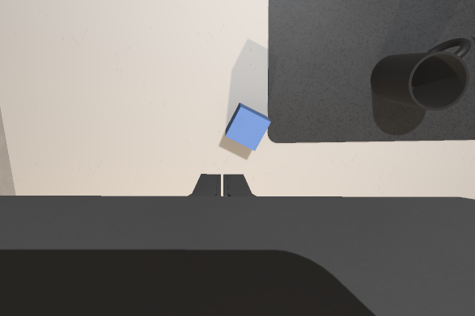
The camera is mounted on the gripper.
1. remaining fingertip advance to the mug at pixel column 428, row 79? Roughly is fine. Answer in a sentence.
The gripper's remaining advance to be level with the mug at pixel column 428, row 79 is 27 centimeters.
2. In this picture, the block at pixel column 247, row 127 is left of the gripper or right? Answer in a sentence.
Relative to the end effector, the block at pixel column 247, row 127 falls on the right.
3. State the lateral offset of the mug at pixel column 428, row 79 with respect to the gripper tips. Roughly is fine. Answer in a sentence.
The side offset from the fingertips to the mug at pixel column 428, row 79 works out to 28 centimeters right.
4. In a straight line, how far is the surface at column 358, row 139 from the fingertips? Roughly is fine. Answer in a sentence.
The gap from the gripper tips to the surface at column 358, row 139 is around 36 centimeters.
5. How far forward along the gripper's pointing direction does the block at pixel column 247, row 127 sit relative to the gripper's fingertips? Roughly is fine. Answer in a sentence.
Moving straight along its axis, the tool tip reaches the level of the block at pixel column 247, row 127 after 26 centimeters.
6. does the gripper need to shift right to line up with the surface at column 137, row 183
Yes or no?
no
